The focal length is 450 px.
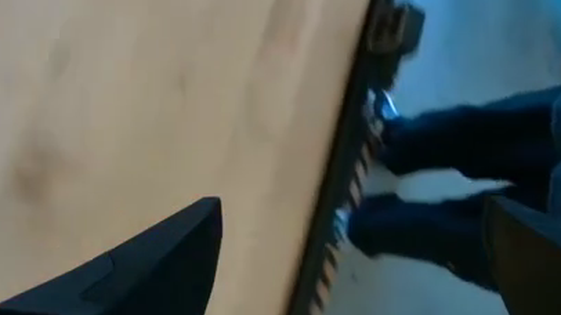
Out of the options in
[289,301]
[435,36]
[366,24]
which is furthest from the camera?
[435,36]

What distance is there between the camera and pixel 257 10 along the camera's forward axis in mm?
390

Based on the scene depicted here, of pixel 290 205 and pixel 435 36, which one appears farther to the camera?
pixel 435 36

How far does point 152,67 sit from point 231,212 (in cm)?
13.3

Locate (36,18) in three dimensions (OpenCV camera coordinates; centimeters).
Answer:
(-17.0, -9.7, 31.6)

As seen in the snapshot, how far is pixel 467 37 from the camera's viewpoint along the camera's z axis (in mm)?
1646

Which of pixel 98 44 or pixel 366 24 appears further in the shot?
pixel 366 24

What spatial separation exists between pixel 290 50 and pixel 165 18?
113mm

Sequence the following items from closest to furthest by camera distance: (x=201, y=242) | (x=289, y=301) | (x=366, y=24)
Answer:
1. (x=201, y=242)
2. (x=289, y=301)
3. (x=366, y=24)

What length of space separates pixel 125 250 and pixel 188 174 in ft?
0.95

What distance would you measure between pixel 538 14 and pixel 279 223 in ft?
6.44

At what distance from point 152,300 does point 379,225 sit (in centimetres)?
106.0

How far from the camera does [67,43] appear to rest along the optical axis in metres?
0.32

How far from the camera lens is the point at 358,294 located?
1.34 meters

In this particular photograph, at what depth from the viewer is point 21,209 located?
313 millimetres

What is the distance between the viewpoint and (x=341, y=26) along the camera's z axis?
430 mm

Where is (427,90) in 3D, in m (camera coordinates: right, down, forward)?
(0.523, -0.238, 1.550)

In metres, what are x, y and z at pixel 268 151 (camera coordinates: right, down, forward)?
(-0.010, -0.006, 0.394)

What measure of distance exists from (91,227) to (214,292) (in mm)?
109

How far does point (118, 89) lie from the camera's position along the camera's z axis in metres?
0.34

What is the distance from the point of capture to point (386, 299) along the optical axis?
1.39 meters

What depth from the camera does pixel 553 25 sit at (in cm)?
189.8

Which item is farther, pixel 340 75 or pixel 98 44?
pixel 340 75
